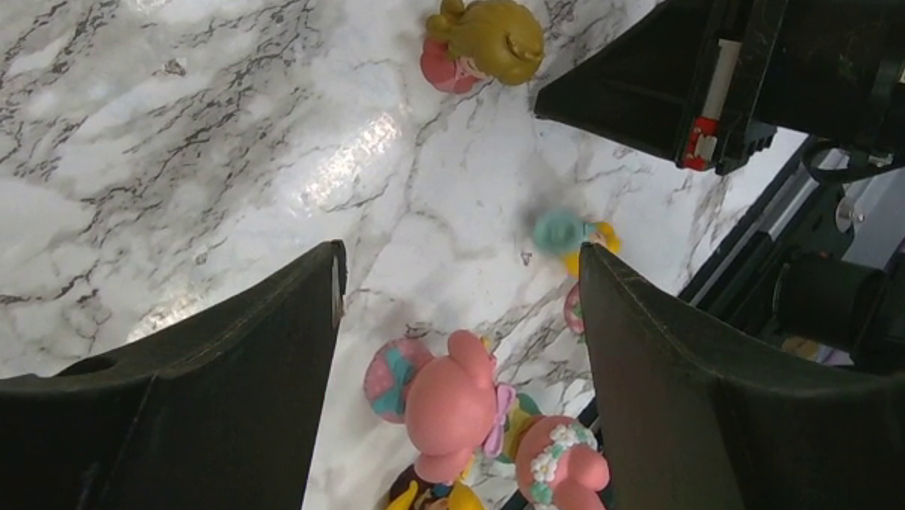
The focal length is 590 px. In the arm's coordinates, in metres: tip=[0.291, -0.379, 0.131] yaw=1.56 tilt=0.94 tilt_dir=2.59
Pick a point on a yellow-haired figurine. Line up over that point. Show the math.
Yellow-haired figurine: pixel (483, 39)
Going straight down, the gripper lands at: (312, 203)
Offset right in the image ~ 0.052 m
Offset up in the image ~ 0.065 m
Image right, in the arm's axes = (cos(yaw), sin(yaw)) = (cos(1.56), sin(1.56)) = (0.011, 1.000)
Image up, in the arm's axes = (-sin(yaw), cos(yaw)) = (-1.000, 0.011)
Move = offset right * image right + offset up * image up = 0.052 * (0.011, 1.000) + 0.065 * (-1.000, 0.011) = (-0.064, 0.053) m
Goal = tip + move = (0.291, -0.379) + (-0.064, 0.053) = (0.227, -0.326) m
Length of the move = sqrt((-0.064)**2 + 0.053**2) = 0.083 m
Already lined up (within 0.02 m)? 0.083 >= 0.02, so no
